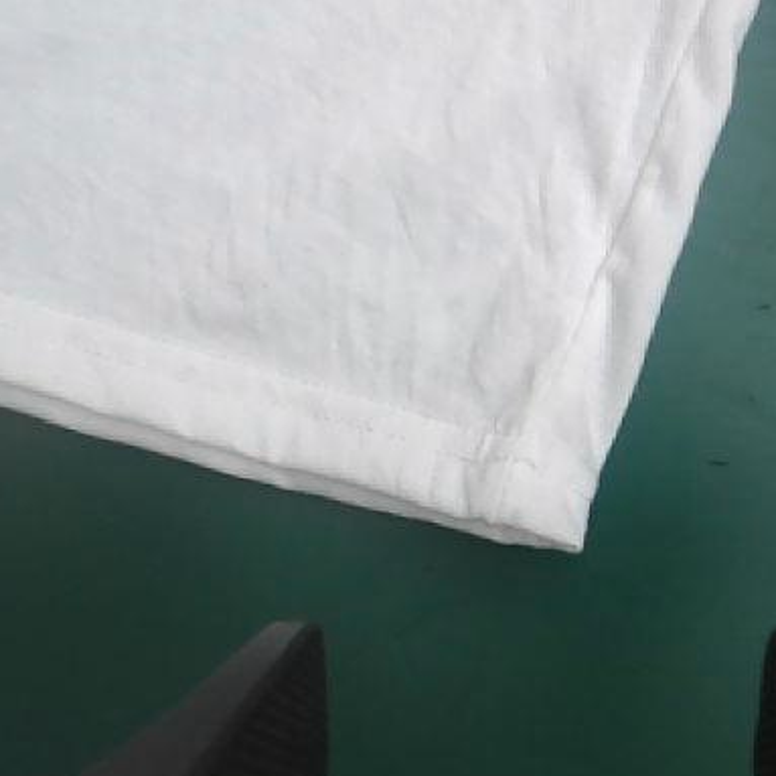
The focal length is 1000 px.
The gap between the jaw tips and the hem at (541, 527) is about 7.7 centimeters.
